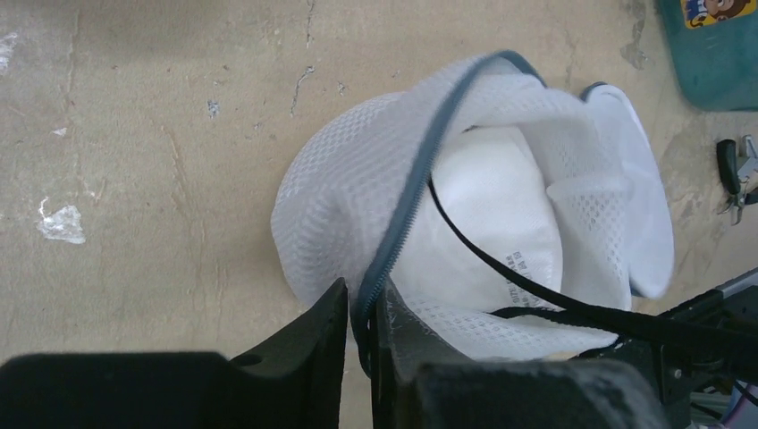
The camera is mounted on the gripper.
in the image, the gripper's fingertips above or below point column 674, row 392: above
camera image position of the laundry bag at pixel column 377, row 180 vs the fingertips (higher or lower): higher
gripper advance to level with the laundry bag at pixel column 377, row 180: 0.030 meters
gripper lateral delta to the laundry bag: right: 0.005 meters
